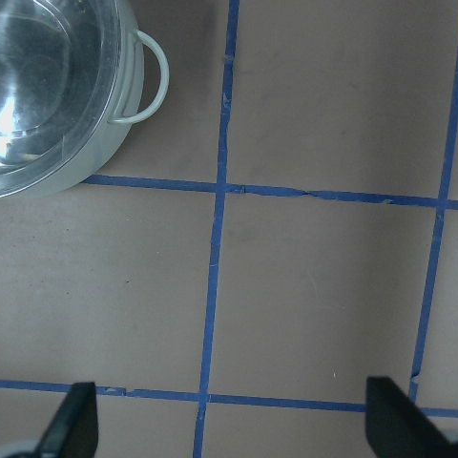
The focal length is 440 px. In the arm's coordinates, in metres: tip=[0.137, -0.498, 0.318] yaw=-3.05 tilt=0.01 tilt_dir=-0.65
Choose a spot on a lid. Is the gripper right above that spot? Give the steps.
Lid: at (1, 95)
Where the gripper would land: (211, 257)
Offset right in the picture ≈ -0.167 m
Offset up in the picture ≈ 0.151 m
Picture right, in the arm's axes = (cos(yaw), sin(yaw)) = (cos(-3.05), sin(-3.05)) = (-0.996, -0.091)
Picture up, in the arm's axes = (-sin(yaw), cos(yaw)) = (0.091, -0.996)
Move = offset right × picture right + offset up × picture up = -0.167 × (-0.996, -0.091) + 0.151 × (0.091, -0.996) = (0.180, -0.135) m
New position = tip + move = (0.137, -0.498) + (0.180, -0.135) = (0.317, -0.633) m
Length of the move = √(0.180² + (-0.135)²) = 0.225 m
Lined up (within 0.02 m)? 0.225 ≥ 0.02, so no
